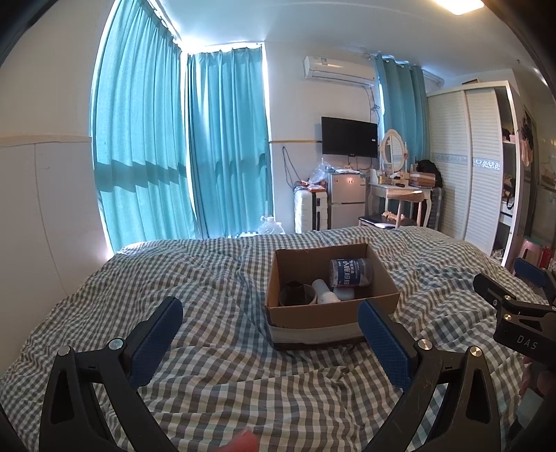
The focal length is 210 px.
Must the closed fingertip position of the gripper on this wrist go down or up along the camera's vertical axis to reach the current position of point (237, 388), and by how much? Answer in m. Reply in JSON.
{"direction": "down", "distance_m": 0.142}

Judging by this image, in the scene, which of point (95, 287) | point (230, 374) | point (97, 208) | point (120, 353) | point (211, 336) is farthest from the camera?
point (97, 208)

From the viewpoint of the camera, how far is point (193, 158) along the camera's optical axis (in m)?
2.163

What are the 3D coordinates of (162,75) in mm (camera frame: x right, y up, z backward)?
(-907, 1386, -1245)

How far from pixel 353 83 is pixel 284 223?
6.496 feet

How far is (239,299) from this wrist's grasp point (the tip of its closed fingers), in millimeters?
359

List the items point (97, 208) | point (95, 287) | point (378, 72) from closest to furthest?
1. point (95, 287)
2. point (97, 208)
3. point (378, 72)

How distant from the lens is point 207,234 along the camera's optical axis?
2.523 metres

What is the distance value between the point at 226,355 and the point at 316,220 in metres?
1.894

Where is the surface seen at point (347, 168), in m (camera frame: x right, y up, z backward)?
(0.888, 0.802, -2.238)

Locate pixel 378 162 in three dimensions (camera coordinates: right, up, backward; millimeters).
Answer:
(1335, 931, -2268)

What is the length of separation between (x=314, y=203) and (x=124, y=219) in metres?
1.616

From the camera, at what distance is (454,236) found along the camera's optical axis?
6.555ft

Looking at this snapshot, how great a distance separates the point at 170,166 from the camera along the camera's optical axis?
1.626 meters

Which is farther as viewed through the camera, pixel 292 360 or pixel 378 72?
pixel 378 72

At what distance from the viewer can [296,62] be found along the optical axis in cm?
185.7

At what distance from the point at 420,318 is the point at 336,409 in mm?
230

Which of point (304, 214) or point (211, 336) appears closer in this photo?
point (211, 336)

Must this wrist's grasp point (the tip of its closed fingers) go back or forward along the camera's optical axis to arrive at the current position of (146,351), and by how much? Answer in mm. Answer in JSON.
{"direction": "back", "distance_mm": 64}

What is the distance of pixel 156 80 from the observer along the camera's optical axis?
3.834 ft

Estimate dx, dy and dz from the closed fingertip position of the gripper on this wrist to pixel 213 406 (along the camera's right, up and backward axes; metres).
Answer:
(-0.060, -0.144, -0.040)

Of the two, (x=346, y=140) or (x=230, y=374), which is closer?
(x=230, y=374)

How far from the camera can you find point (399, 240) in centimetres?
69.8

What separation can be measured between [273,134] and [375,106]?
137.6 cm

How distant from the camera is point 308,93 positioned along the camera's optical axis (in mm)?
2004

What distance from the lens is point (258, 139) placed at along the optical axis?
7.383 ft

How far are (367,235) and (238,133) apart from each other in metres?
2.018
